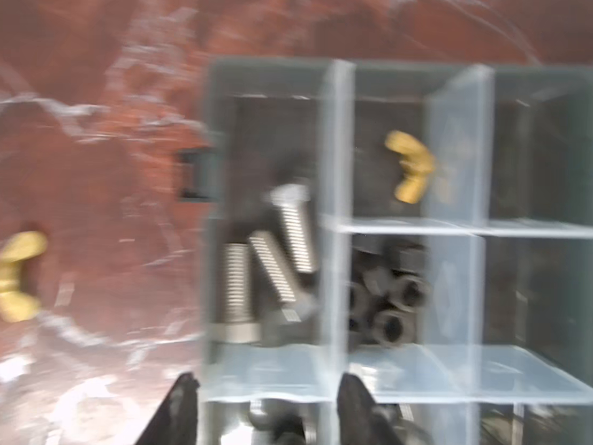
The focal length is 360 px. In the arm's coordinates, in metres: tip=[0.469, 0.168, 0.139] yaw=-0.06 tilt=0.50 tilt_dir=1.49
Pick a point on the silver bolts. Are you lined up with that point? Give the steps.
Silver bolts: pixel (280, 272)
Spot straight below the gripper: (266, 281)
Gap right in the picture ≈ 0.008 m
Gap up in the picture ≈ 0.007 m
Picture right, in the arm's axes = (cos(yaw), sin(yaw)) = (cos(-0.06), sin(-0.06)) = (0.998, -0.060)
Picture up, in the arm's axes = (-sin(yaw), cos(yaw)) = (0.060, 0.998)
Move = gap right · picture right + gap up · picture up = 0.008 · (0.998, -0.060) + 0.007 · (0.060, 0.998) = (0.008, 0.007) m
New position = tip + move = (0.469, 0.168) + (0.008, 0.007) = (0.477, 0.175) m
Distance to move = √(0.008² + 0.007²) = 0.011 m
Lined up (within 0.02 m)? 0.011 < 0.02, so yes
